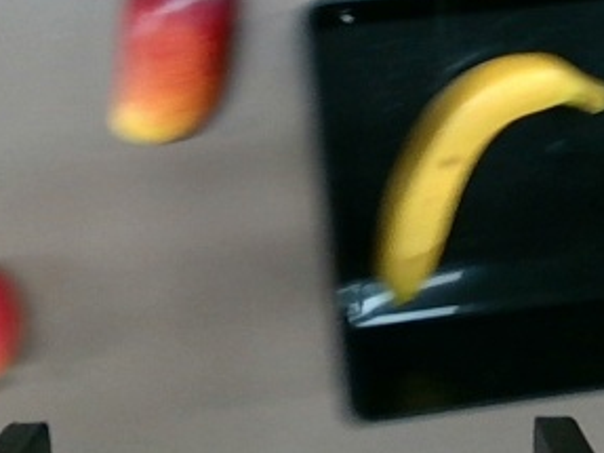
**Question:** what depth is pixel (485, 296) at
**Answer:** 22.1 inches.

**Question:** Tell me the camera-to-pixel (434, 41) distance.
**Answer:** 19.7 inches.

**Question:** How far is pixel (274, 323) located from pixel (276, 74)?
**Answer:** 6.7 inches.

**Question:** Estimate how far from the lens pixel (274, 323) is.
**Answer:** 22.3 inches.

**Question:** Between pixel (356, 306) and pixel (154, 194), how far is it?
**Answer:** 6.1 inches.

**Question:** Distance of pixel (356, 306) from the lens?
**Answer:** 22.1 inches.

